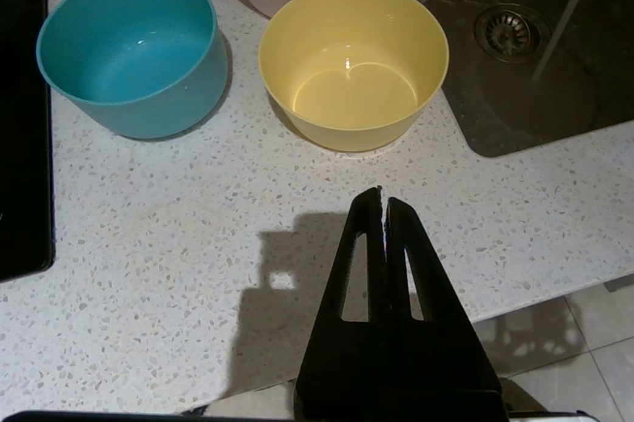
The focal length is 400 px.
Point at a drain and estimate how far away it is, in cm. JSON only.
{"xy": [511, 27], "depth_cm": 32.3}
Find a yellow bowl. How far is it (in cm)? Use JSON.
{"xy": [354, 50], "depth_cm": 31.2}
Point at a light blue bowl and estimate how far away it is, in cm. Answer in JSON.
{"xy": [131, 51], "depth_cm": 31.1}
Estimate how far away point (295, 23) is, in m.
0.286
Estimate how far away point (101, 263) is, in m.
0.264
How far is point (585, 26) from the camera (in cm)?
32.2
